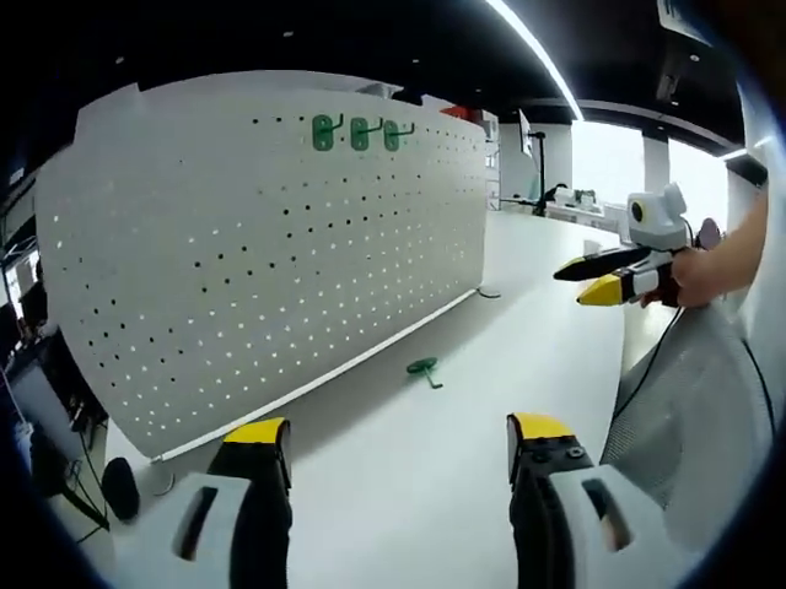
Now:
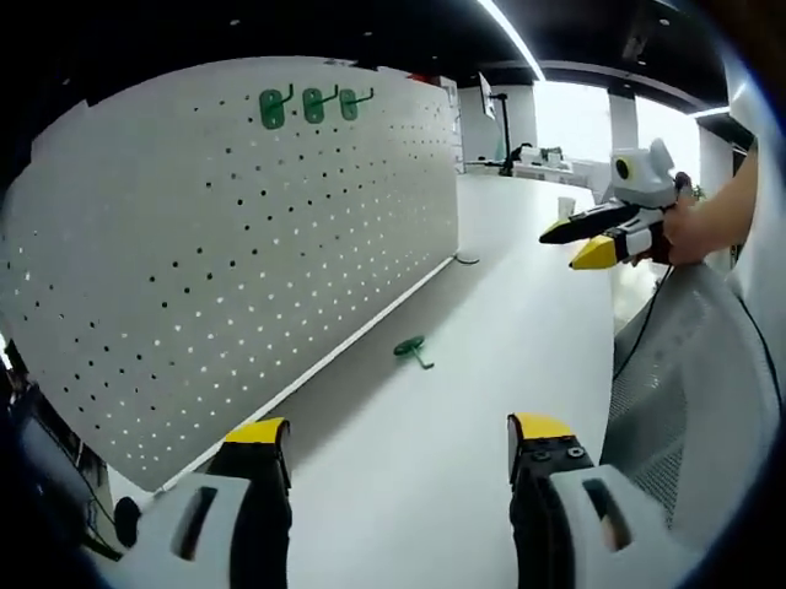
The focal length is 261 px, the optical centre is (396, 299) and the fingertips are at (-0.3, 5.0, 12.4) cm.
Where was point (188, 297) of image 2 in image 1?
[227, 287]
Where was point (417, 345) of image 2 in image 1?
[430, 366]
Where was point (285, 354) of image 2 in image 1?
[306, 355]
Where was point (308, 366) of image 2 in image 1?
[326, 371]
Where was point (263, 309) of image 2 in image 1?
[293, 311]
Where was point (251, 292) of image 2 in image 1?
[284, 294]
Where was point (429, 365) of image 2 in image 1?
[438, 385]
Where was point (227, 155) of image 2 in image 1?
[279, 168]
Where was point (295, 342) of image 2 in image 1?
[317, 347]
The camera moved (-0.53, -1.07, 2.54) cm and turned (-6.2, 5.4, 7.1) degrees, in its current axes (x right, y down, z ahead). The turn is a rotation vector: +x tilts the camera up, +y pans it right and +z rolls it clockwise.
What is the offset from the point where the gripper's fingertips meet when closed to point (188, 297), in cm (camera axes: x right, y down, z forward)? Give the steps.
Same point in image 1: (227, 287)
Lens distortion: too large to triangulate
Depth by eye ≈ 17.7 cm
Right of the camera ≈ -18.6 cm
Down from the camera ≈ -0.2 cm
Offset = (right, down, depth) − fingertips = (-18.6, -0.2, 17.7) − (-0.3, 5.0, 12.4) = (-18.3, -5.2, 5.3) cm
If I closed now, would that point be between the fingertips? no
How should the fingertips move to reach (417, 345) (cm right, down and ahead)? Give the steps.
Same point in image 1: (430, 366)
Lens distortion: too large to triangulate
Depth by eye ≈ 34.4 cm
Right of the camera = (x − centre x) × depth / focal length = (417 − 396) × 34.4 / 261 = 2.8 cm
Down from the camera = (y − centre y) × depth / focal length = (345 − 299) × 34.4 / 261 = 6.1 cm
Offset = (right, down, depth) − fingertips = (2.8, 6.1, 34.4) − (-0.3, 5.0, 12.4) = (3.1, 1.1, 22.0) cm
If I closed now, would that point be between the fingertips? no
